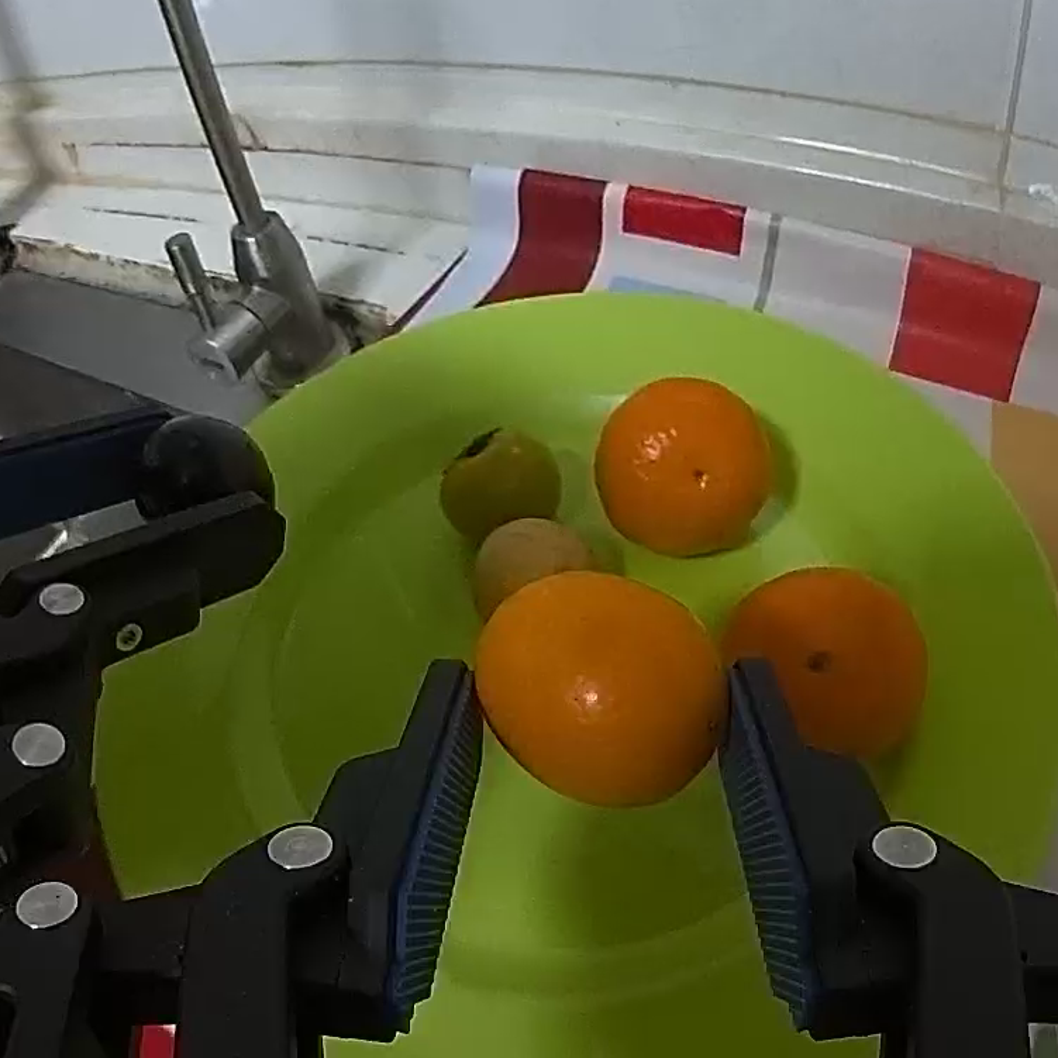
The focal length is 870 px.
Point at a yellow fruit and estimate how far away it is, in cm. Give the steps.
Location: (519, 552)
Opposite edges: (472, 581), (575, 532)
Size in pixels = sqrt((575 - 472)^2 + (581 - 532)^2) = 114 px
Physical size: about 2.5 cm
Distance from the camera = focal length * physical size / size in pixels = 870 * 2.5 / 114 = 19.1 cm
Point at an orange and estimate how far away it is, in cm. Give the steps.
Location: (598, 679)
Opposite edges: (499, 608), (705, 763)
Size in pixels = sqrt((705 - 499)^2 + (763 - 608)^2) = 258 px
Physical size: about 3.3 cm
Distance from the camera = focal length * physical size / size in pixels = 870 * 3.3 / 258 = 11.1 cm
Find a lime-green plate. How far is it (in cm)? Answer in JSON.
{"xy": [598, 1023], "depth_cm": 13.0}
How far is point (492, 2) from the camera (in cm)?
27.0
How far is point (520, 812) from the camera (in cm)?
16.7
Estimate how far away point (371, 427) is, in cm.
23.1
